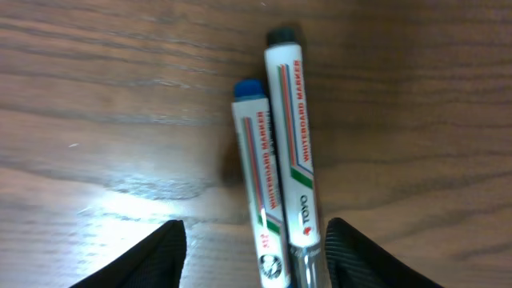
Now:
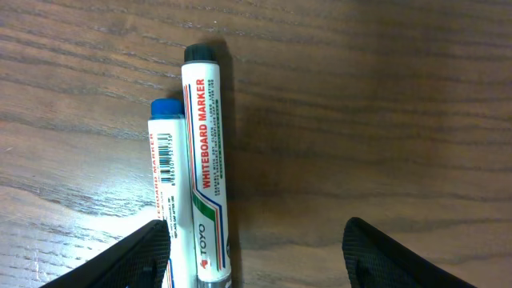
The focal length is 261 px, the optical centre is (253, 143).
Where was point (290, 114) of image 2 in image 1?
[339, 89]
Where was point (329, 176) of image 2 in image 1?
[376, 145]
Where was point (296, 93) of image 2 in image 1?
[343, 69]
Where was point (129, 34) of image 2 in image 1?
[179, 22]
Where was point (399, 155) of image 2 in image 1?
[439, 120]
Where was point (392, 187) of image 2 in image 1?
[433, 150]
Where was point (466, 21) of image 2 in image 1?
out of view
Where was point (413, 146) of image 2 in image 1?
[451, 110]
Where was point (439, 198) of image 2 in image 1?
[475, 157]
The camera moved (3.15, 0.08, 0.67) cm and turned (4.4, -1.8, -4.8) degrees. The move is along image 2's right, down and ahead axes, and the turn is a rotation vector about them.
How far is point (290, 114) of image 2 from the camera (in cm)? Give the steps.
Same point in image 1: (339, 89)
Lens distortion: small
With the camera's turn undone = (339, 89) rotated by (-4.4, 1.8, 4.8) degrees = (351, 117)
Parallax in x = 351 - 290 = 61 px
Pixels from centre = 351 - 253 = 98 px
Depth = (focal length * move right - pixels from centre * move ahead) / parallax = (261 * 3.15 - 98 * 0.67) / 61 = (822.15 - 65.66) / 61 = 756.49 / 61 = 12.4 cm
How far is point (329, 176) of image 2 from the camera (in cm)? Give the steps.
Same point in image 1: (376, 145)
Lens distortion: small
With the camera's turn undone = (376, 145) rotated by (-4.4, 1.8, 4.8) degrees = (385, 176)
Parallax in x = 385 - 329 = 56 px
Pixels from centre = 385 - 253 = 132 px
Depth = (focal length * move right - pixels from centre * move ahead) / parallax = (261 * 3.15 - 132 * 0.67) / 56 = (822.15 - 88.44) / 56 = 733.71 / 56 = 13.1 cm
